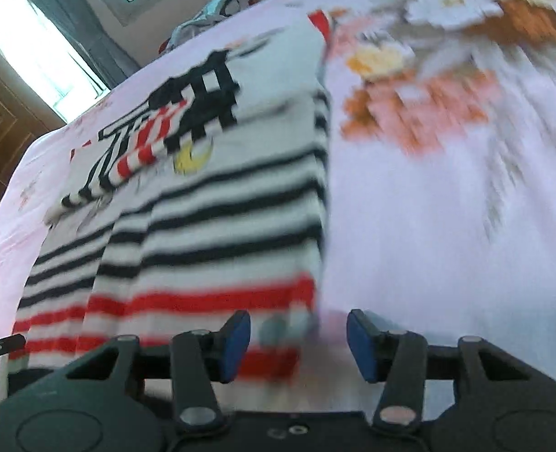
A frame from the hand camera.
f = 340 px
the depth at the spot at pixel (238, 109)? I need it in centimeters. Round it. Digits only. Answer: 34
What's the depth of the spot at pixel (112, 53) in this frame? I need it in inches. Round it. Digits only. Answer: 70
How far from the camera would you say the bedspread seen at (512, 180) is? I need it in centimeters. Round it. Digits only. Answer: 15
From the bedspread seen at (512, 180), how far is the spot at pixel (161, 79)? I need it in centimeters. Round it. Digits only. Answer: 61
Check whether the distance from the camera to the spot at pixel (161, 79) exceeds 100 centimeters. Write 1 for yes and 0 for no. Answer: 0
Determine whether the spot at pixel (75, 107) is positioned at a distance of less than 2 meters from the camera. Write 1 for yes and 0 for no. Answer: 0
